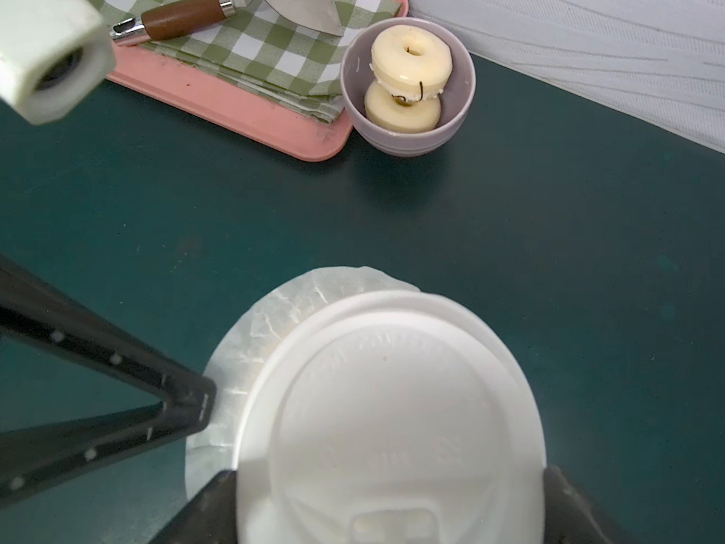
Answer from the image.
Input: How far is the rigid white plastic lid @ [386, 416] from where the picture was taken (cm)? Tell me briefly.
Output: The rigid white plastic lid @ [386, 416] appears at a camera distance of 10.1 cm.
Input: How far is the pink tray @ [242, 122] from where the picture was taken (cm)? Tell me briefly.
Output: The pink tray @ [242, 122] appears at a camera distance of 38.8 cm.
Input: How far is the lilac bowl @ [416, 142] from where the picture was taken (cm)? Tell me briefly.
Output: The lilac bowl @ [416, 142] appears at a camera distance of 32.4 cm.
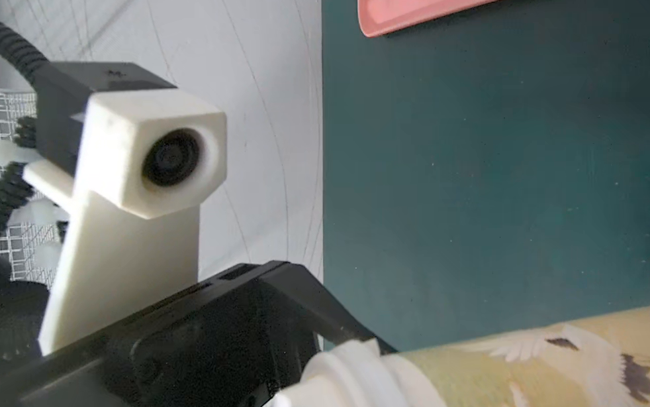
Input: How far is the point at [461, 374] from where the picture was taken (cm)? Tell me briefly.
Output: The point at [461, 374] appears at a camera distance of 9.8 cm.
Input: How far is the point at [90, 27] from where the picture was taken (cm)? Tell me briefly.
Output: The point at [90, 27] appears at a camera distance of 63.8 cm.
Input: How far is the point at [138, 217] from where the picture was taken (cm)? Tell me briefly.
Output: The point at [138, 217] appears at a camera distance of 15.9 cm.
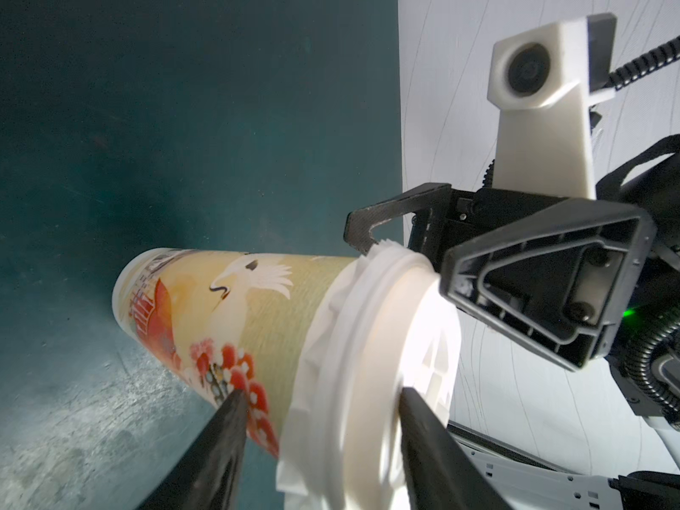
Input: How far is the rigid white lid @ [386, 336] from where the picture was taken (cm)? Tell me briefly.
Output: The rigid white lid @ [386, 336] appears at a camera distance of 8.0 cm.
Input: How far is the point at [441, 174] from where the picture was taken (cm)? Tell me briefly.
Output: The point at [441, 174] appears at a camera distance of 58.7 cm.
Input: How far is the leak-proof paper @ [306, 388] from where the picture was taken (cm)? Tell me briefly.
Output: The leak-proof paper @ [306, 388] appears at a camera distance of 7.9 cm.
